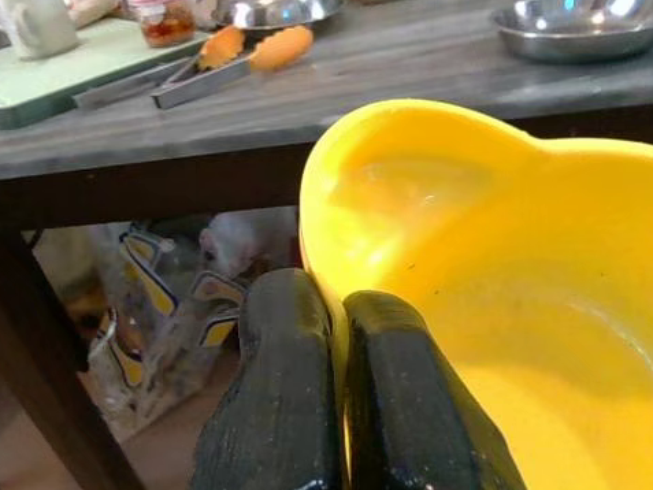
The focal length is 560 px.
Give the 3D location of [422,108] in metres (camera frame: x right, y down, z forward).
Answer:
(0.022, -0.031, 0.131)

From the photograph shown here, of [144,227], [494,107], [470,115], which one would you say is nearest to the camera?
[470,115]

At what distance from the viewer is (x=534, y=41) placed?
0.484 meters

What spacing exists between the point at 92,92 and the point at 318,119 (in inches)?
10.67

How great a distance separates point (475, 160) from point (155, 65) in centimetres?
58.9

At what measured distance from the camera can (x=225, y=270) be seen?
1142 millimetres

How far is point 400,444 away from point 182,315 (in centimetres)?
102.8

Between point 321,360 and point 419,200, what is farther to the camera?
point 419,200

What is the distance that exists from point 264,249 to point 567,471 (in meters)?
1.090

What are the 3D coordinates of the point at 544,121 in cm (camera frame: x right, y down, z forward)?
(17.2, -9.8, 45.4)

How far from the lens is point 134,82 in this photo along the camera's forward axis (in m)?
0.607

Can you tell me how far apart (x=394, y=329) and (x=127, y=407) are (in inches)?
44.84

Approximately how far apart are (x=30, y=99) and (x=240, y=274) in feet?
2.103

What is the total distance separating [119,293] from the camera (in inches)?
44.44

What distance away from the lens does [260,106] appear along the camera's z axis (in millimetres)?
516

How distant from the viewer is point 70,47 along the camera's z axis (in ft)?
2.498

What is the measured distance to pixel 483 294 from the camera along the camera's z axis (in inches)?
5.99

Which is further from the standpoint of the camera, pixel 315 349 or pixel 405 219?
pixel 405 219

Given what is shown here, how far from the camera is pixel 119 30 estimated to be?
2.668 ft

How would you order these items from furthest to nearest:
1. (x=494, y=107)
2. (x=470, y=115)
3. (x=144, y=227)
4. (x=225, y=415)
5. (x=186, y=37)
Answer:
1. (x=144, y=227)
2. (x=186, y=37)
3. (x=494, y=107)
4. (x=470, y=115)
5. (x=225, y=415)

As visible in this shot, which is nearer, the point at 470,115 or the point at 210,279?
the point at 470,115

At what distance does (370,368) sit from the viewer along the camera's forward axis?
0.071 meters

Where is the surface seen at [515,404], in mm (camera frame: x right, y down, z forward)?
(47, 40, 140)
